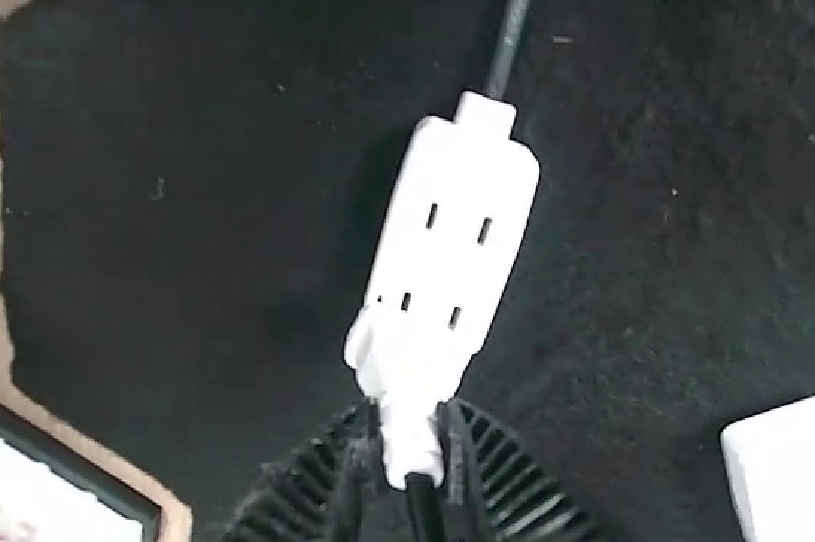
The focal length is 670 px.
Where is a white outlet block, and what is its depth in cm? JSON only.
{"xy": [447, 253], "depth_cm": 14.8}
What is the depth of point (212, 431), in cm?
18.8
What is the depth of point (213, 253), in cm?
16.6
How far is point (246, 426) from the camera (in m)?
0.188
